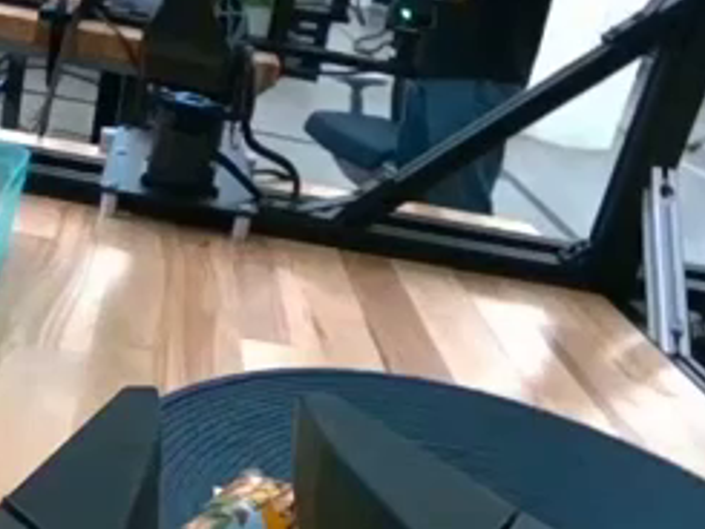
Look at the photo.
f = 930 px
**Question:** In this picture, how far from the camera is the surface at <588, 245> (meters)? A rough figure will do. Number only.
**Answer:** 0.87

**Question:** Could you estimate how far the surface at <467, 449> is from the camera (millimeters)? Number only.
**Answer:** 527

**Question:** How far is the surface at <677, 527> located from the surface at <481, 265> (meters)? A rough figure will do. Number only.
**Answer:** 0.37

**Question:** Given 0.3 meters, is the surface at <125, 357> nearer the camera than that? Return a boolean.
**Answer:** false

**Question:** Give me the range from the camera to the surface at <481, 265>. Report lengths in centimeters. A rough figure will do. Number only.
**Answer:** 85

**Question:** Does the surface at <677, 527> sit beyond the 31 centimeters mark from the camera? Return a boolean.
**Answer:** true

